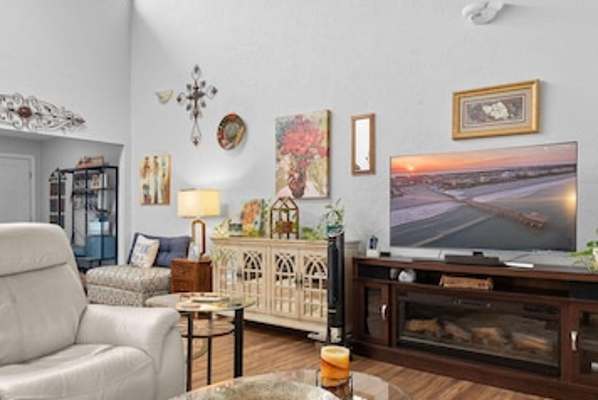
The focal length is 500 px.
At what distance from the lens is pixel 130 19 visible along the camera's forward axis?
6497mm

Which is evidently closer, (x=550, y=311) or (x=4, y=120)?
(x=550, y=311)

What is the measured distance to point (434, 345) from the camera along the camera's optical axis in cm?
340

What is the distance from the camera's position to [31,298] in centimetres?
213

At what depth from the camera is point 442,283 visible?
3303 millimetres

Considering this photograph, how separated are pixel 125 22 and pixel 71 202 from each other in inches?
108

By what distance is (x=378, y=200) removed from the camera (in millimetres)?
4179

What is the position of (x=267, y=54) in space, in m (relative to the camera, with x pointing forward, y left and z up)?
(5.01, 0.33, 1.44)

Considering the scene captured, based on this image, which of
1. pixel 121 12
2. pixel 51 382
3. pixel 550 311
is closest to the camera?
pixel 51 382

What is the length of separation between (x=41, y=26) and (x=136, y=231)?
2.65m

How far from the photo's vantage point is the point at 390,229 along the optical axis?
405 cm

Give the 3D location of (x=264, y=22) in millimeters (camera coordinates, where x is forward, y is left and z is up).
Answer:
(5047, 365, 1772)

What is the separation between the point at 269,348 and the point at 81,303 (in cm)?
192

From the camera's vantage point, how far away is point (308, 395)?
4.88 ft

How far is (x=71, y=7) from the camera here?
5.84 m

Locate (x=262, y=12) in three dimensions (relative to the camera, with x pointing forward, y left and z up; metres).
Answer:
(5.07, 0.38, 1.88)

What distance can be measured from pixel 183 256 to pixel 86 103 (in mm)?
2307

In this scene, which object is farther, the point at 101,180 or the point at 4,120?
the point at 101,180

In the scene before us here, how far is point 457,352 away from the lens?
331cm

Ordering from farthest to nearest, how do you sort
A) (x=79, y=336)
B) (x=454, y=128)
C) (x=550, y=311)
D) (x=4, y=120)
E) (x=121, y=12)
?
1. (x=121, y=12)
2. (x=4, y=120)
3. (x=454, y=128)
4. (x=550, y=311)
5. (x=79, y=336)

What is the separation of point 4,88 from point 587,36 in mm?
5356

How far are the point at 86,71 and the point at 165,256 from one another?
2.53 m

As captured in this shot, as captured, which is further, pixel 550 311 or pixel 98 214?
pixel 98 214
